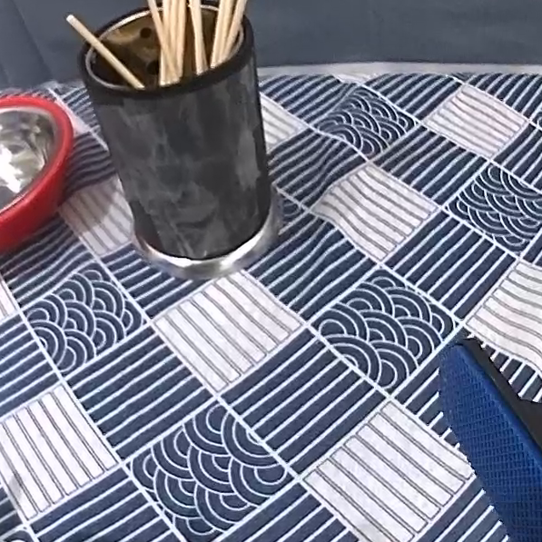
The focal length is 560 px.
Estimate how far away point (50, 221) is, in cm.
46.5
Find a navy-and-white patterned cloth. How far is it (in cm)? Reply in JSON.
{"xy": [216, 522], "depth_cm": 27.7}
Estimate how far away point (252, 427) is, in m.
0.32
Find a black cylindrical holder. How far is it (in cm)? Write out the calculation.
Location: (186, 145)
Edge pixels: (109, 153), (262, 131)
Size in pixels = sqrt((262 - 109)^2 + (153 - 131)^2) = 155 px
Actual size: about 9.6 cm
Distance from the camera = focal length * actual size / size in pixels = 560 * 9.6 / 155 = 34.7 cm
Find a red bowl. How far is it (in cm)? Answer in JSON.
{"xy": [19, 219], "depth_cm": 40.5}
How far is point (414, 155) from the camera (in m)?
0.45
